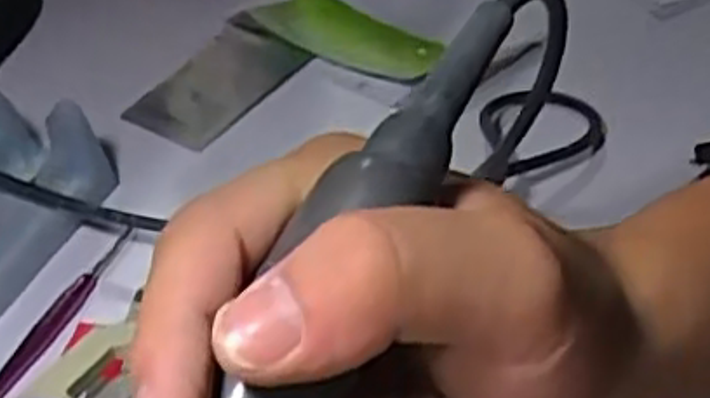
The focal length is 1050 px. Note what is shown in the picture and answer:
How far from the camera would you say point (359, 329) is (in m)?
0.18

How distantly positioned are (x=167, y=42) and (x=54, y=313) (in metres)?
0.26

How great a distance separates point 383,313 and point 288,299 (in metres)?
0.02

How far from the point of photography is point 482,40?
22.4 centimetres

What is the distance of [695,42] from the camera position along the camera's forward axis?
0.54 m

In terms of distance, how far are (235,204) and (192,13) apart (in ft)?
1.23

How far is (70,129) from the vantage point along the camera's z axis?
1.270 feet

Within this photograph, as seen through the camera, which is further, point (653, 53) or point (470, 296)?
point (653, 53)

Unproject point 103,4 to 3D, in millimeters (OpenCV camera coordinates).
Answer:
(-136, -105, 561)

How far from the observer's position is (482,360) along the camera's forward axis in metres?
0.20

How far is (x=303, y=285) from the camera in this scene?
18.1 centimetres

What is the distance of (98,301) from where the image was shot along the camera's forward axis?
36.1 cm

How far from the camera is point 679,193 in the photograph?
281mm

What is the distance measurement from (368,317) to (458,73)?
6.5cm

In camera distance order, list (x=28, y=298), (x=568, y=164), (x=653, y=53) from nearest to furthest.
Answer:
(x=28, y=298) < (x=568, y=164) < (x=653, y=53)

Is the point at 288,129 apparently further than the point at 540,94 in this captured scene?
Yes

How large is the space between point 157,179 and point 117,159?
1.9 cm

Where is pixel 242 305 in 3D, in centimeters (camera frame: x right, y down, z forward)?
(-2.0, 1.9, 18.4)

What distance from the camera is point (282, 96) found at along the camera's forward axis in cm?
45.6

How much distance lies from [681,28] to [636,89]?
0.04 metres

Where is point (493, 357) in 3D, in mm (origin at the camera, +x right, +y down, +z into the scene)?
(26, 30, 198)

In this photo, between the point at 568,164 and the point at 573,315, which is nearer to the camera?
the point at 573,315

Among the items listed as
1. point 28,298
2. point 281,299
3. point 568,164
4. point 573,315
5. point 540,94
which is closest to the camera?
point 281,299
